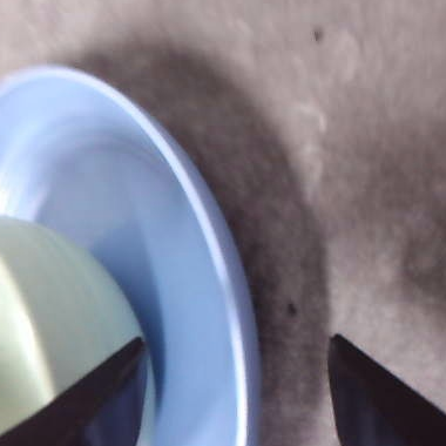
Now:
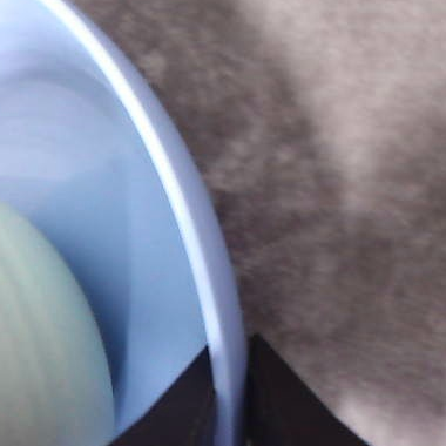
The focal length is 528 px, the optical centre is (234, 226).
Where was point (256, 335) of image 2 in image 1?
on the gripper
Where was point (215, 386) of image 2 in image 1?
on the gripper
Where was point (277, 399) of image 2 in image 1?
on the gripper
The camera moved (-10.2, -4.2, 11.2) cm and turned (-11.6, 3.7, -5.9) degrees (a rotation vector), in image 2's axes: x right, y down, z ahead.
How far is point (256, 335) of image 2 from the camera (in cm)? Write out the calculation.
In image 1: it moves with the camera, so can't triangulate
Estimated depth ≈ 12.2 cm
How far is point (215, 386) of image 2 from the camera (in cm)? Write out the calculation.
In image 1: it moves with the camera, so can't triangulate
Estimated depth ≈ 9.7 cm
